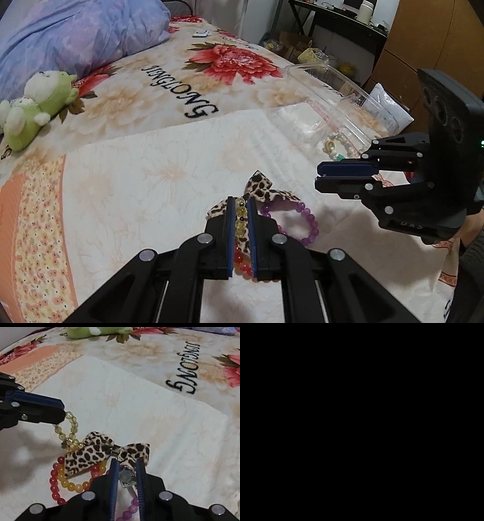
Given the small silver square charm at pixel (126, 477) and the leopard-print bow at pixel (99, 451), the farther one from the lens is the leopard-print bow.
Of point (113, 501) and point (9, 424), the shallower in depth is point (113, 501).
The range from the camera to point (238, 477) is 0.165m.
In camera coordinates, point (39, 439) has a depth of 0.232m.
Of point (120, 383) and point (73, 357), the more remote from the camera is point (73, 357).
